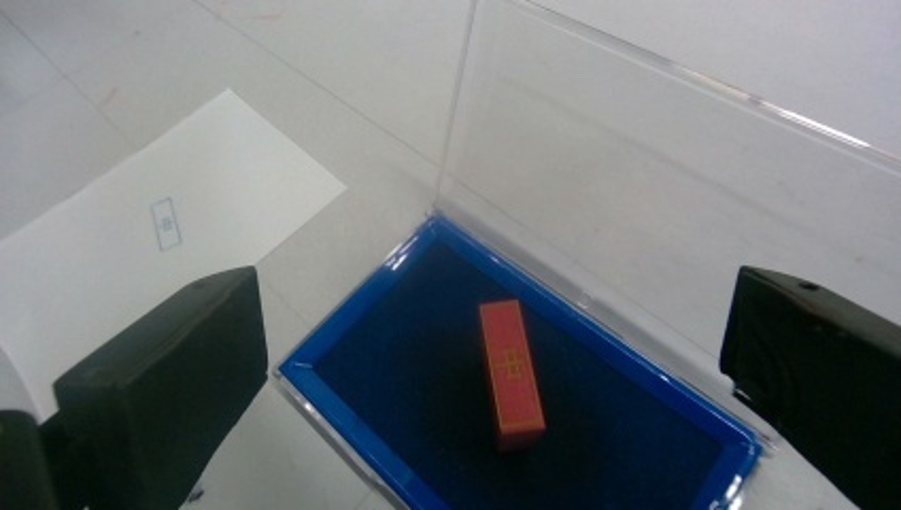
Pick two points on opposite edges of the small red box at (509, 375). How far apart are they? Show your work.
True size ≈ 1.0 cm
Edge pixels: (490, 378), (532, 372)
Apparent size = √((532 - 490)² + (378 - 372)²) = 42 px
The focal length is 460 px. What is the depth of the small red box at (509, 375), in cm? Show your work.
Distance = focal length × true size / apparent size = 460 × 1.0 / 42 = 11.0 cm
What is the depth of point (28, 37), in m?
0.296
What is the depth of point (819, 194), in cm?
19.3
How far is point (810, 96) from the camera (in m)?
0.221
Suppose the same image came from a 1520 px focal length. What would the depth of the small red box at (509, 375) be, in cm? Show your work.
Distance = focal length × true size / apparent size = 1520 × 1.0 / 42 = 36.2 cm
